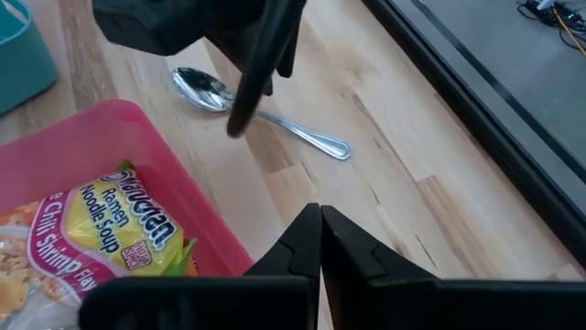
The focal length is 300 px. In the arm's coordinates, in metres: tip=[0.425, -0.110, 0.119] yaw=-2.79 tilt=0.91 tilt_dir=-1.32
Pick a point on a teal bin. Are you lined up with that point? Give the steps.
Teal bin: at (27, 65)
Spot straight below the gripper: (285, 282)
Offset right in the picture ≈ -0.218 m
Offset up in the picture ≈ 0.153 m
Picture right, in the arm's axes = (cos(yaw), sin(yaw)) = (cos(-2.79), sin(-2.79)) = (-0.939, -0.344)
Picture up, in the arm's axes = (-sin(yaw), cos(yaw)) = (0.344, -0.939)
Move = offset right · picture right + offset up · picture up = -0.218 · (-0.939, -0.344) + 0.153 · (0.344, -0.939) = (0.257, -0.069) m
Goal = tip + move = (0.425, -0.110) + (0.257, -0.069) = (0.682, -0.179) m
Length of the move = √(0.257² + (-0.069)²) = 0.266 m
Lined up (within 0.02 m)? 0.266 ≥ 0.02, so no
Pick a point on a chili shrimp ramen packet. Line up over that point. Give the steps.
Chili shrimp ramen packet: at (92, 235)
Spot straight below the gripper: (285, 282)
Offset right in the picture ≈ -0.111 m
Offset up in the picture ≈ 0.010 m
Picture right, in the arm's axes = (cos(yaw), sin(yaw)) = (cos(-2.79), sin(-2.79)) = (-0.939, -0.344)
Picture up, in the arm's axes = (-sin(yaw), cos(yaw)) = (0.344, -0.939)
Move = offset right · picture right + offset up · picture up = -0.111 · (-0.939, -0.344) + 0.010 · (0.344, -0.939) = (0.108, 0.029) m
Goal = tip + move = (0.425, -0.110) + (0.108, 0.029) = (0.533, -0.081) m
Length of the move = √(0.108² + 0.029²) = 0.112 m
Lined up before the move (within 0.02 m)? 0.112 ≥ 0.02, so no
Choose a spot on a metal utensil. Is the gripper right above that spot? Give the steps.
Metal utensil: at (204, 91)
Spot straight below the gripper: (285, 282)
Offset right in the picture ≈ -0.079 m
Offset up in the picture ≈ 0.157 m
Picture right, in the arm's axes = (cos(yaw), sin(yaw)) = (cos(-2.79), sin(-2.79)) = (-0.939, -0.344)
Picture up, in the arm's axes = (-sin(yaw), cos(yaw)) = (0.344, -0.939)
Move = offset right · picture right + offset up · picture up = -0.079 · (-0.939, -0.344) + 0.157 · (0.344, -0.939) = (0.128, -0.120) m
Goal = tip + move = (0.425, -0.110) + (0.128, -0.120) = (0.553, -0.230) m
Length of the move = √(0.128² + (-0.120)²) = 0.175 m
Lined up (within 0.02 m)? 0.175 ≥ 0.02, so no
